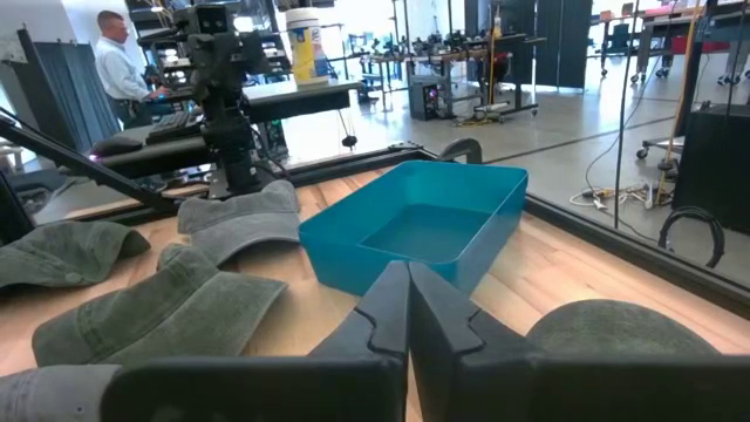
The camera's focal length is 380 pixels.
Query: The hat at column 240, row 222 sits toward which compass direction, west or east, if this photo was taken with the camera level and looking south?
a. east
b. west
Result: a
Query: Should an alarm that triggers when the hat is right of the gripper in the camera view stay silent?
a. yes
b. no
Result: a
